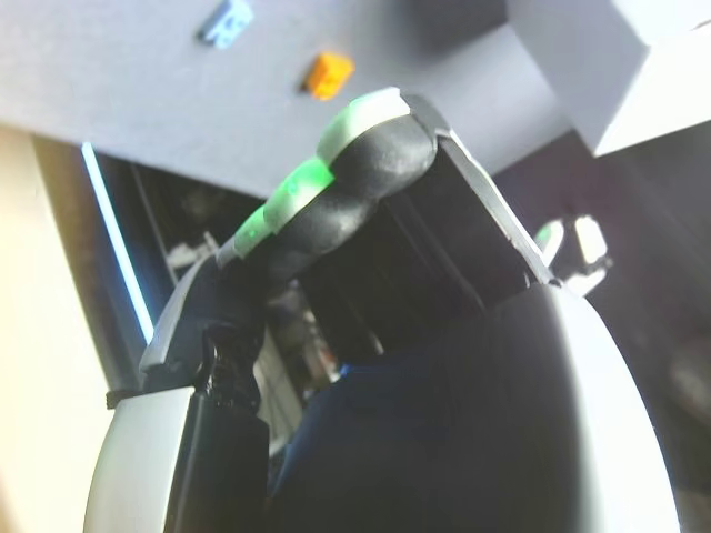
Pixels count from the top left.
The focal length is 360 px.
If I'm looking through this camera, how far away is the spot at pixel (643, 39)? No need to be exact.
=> 18 cm
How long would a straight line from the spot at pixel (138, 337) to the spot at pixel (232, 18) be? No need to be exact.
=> 42 cm
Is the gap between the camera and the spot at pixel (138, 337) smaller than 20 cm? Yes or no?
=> no
